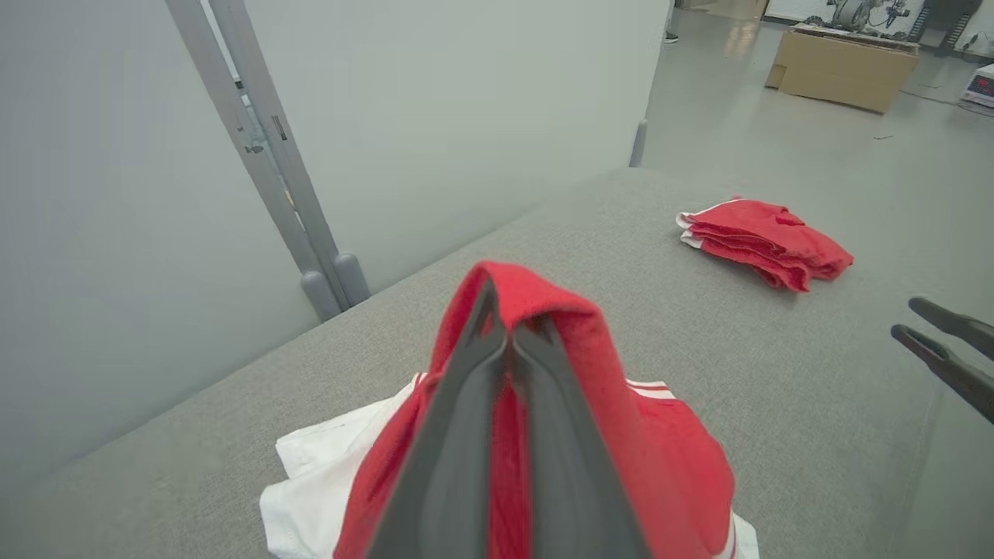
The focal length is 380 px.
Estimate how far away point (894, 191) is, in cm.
137.1
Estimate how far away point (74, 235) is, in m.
0.438
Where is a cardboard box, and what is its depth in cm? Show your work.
Location: (842, 65)
Edges: (835, 103), (848, 40)
Span in the image = √((848 − 835)² + (103 − 40)²) = 64 px
Physical span ≈ 29.1 cm
Distance from the camera = focal length × physical span ÷ span in the image = 380 × 29.1 ÷ 64 = 172.8 cm
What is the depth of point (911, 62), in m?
1.615
